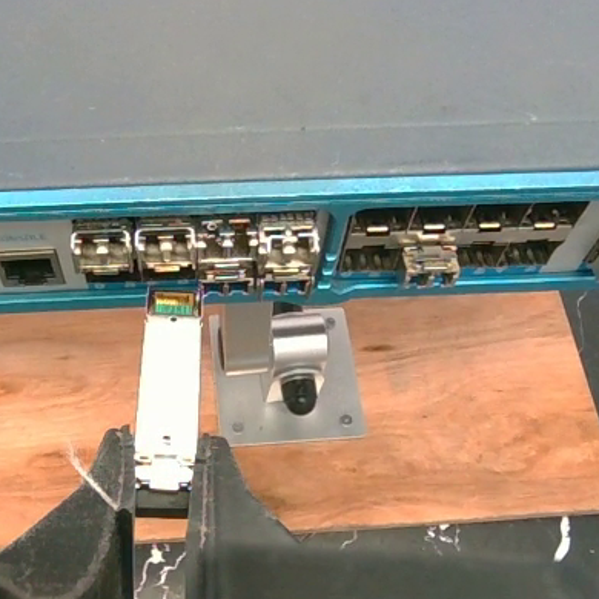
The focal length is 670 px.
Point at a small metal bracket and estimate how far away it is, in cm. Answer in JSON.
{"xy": [268, 349], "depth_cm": 40.1}
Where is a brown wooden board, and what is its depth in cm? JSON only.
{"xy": [481, 449], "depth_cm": 45.4}
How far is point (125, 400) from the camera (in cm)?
46.0
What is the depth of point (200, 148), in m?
0.15
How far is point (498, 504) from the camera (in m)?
0.44
